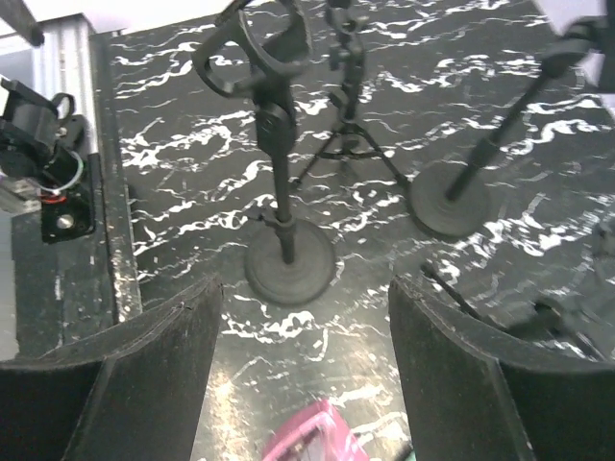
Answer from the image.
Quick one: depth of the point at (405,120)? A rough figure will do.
about 55 cm

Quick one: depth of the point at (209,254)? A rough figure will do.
about 49 cm

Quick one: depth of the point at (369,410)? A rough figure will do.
about 42 cm

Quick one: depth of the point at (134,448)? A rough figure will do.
about 8 cm

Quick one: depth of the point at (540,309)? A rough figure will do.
about 30 cm

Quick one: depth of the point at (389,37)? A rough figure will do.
about 60 cm

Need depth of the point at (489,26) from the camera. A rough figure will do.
about 61 cm

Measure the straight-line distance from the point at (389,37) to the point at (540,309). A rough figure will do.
about 49 cm

